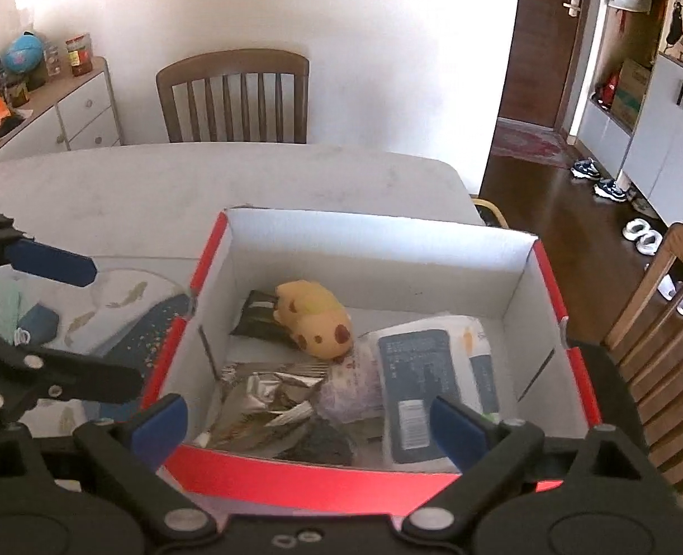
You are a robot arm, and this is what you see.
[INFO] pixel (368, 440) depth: 29.9 cm
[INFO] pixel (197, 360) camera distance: 28.5 cm
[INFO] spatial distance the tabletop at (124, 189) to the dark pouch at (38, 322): 26.2 cm
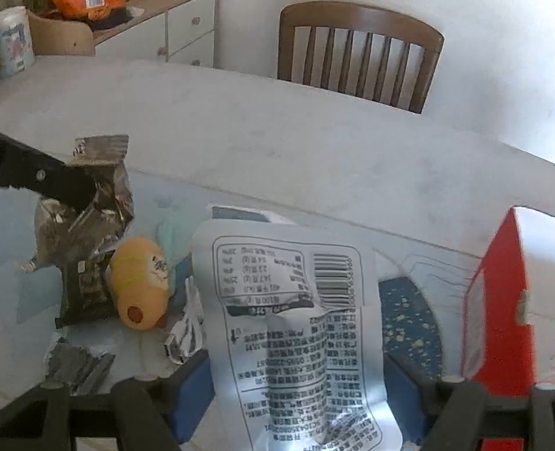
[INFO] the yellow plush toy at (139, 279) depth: 30.7 cm
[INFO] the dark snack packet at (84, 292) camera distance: 31.7 cm
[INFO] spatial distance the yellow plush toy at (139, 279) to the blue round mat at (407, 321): 21.9 cm
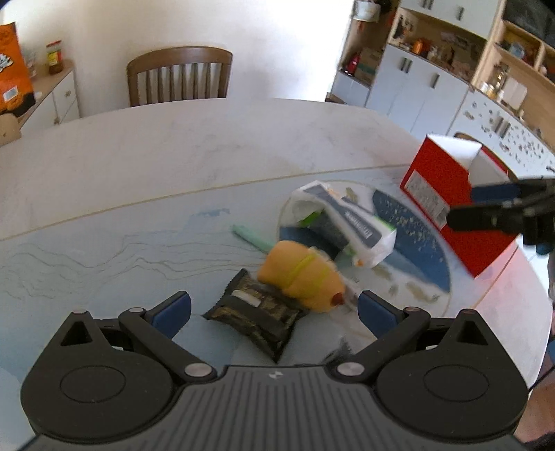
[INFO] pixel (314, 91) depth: 126.8 cm
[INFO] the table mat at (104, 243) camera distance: 23.5 cm
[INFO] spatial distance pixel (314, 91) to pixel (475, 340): 145.8 cm
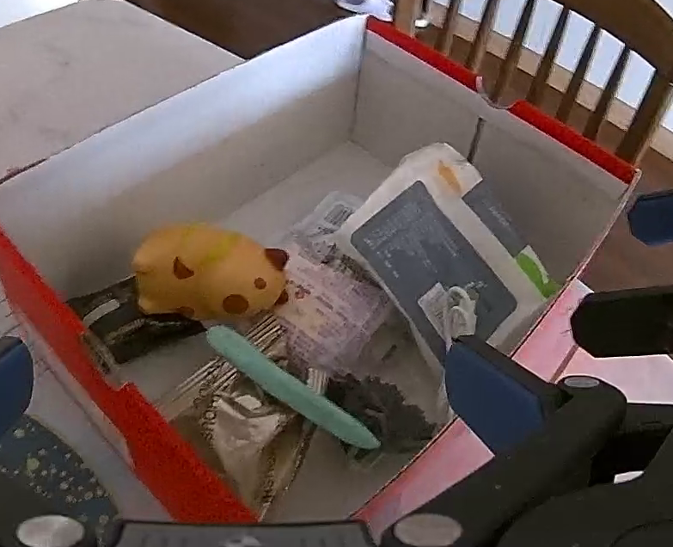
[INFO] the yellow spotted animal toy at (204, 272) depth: 30.4 cm
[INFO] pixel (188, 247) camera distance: 30.7 cm
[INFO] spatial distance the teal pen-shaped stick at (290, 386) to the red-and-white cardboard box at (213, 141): 15.7 cm
